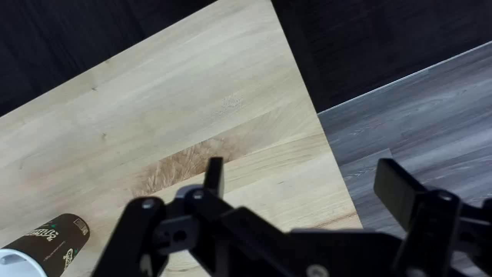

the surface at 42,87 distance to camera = 1.365 meters
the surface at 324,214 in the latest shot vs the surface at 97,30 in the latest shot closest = The surface at 324,214 in the latest shot
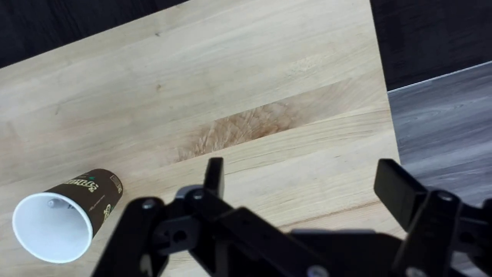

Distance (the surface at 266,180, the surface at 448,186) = 1.337 meters
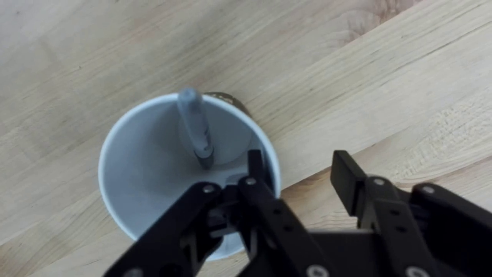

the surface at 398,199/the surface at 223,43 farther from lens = The surface at 223,43
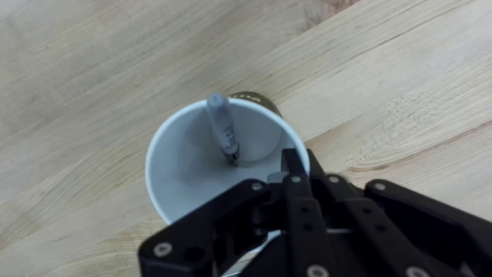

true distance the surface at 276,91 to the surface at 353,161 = 0.097 meters
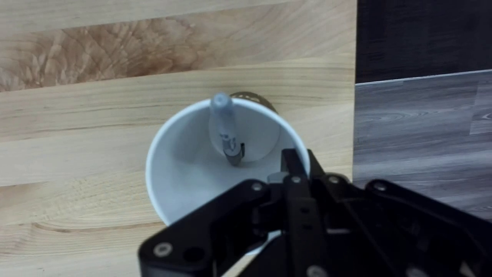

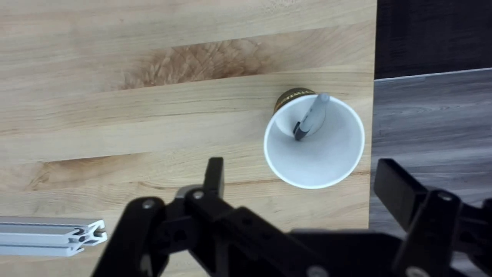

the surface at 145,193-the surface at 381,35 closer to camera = The surface at 145,193
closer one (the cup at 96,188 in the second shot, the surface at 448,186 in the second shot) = The cup at 96,188 in the second shot
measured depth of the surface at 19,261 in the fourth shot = 0.317 meters
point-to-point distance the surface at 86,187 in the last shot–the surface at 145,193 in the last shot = 0.085 meters
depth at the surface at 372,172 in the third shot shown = 0.248 meters
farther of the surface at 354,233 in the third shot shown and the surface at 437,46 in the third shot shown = The surface at 437,46 in the third shot shown
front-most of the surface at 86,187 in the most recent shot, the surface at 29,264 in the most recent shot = The surface at 86,187 in the most recent shot
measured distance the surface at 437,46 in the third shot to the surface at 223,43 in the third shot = 0.164 meters
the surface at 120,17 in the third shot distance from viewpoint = 0.220 meters
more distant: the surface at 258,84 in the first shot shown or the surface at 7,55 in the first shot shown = The surface at 7,55 in the first shot shown
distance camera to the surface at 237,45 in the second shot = 0.362 meters
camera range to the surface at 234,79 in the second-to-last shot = 0.237 meters
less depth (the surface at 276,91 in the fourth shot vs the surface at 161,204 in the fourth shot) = The surface at 161,204 in the fourth shot
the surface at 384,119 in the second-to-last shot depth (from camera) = 1.184 meters
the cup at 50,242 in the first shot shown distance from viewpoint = 0.380 meters
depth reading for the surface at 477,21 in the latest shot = 1.092 meters
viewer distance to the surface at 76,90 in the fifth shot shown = 0.236 meters
